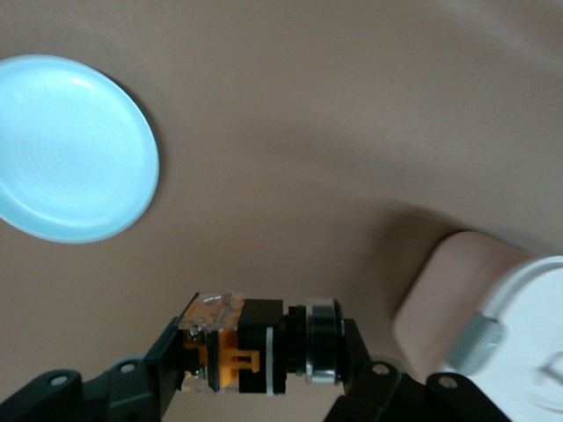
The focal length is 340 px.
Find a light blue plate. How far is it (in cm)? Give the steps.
Position in the image: (79, 154)
Edge pixels: (79, 63), (79, 242)
Size in pixels = 242 - 63 = 179 px
Actual size ≈ 18.5 cm
Distance from the camera = focal length * actual size / size in pixels = 340 * 18.5 / 179 = 35.1 cm
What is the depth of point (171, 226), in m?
0.401
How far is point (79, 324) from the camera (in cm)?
42.0
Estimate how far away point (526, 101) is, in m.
0.427
